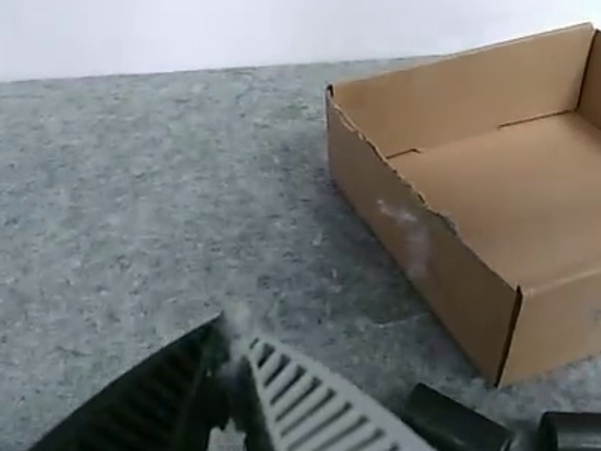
(1) Between the spot at pixel (492, 105) and the spot at pixel (373, 302), which is at greater depth?
Solution: the spot at pixel (492, 105)
(2) Between the spot at pixel (44, 335) and the spot at pixel (547, 304), which is at greater depth?
Solution: the spot at pixel (44, 335)
(3) Between the spot at pixel (308, 346) and the spot at pixel (594, 194), which is at greater depth?
Solution: the spot at pixel (594, 194)
(4) Give the depth of the spot at pixel (15, 203) relative to the camera.
Solution: 34.7 centimetres
(5) Measure how far the spot at pixel (373, 302) and the spot at pixel (15, 203) are from each other.
Solution: 19.4 centimetres
(6) What is the distance between the spot at pixel (308, 346) and the spot at pixel (547, 304), measured point to point?
Solution: 9.1 centimetres
